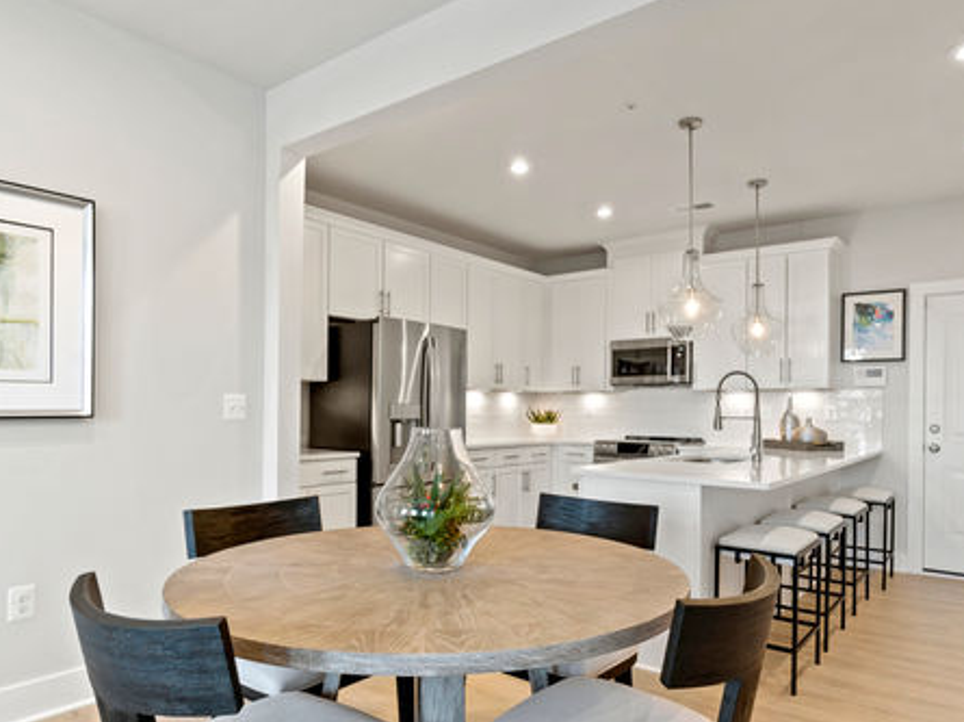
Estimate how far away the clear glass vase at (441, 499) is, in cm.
159.1
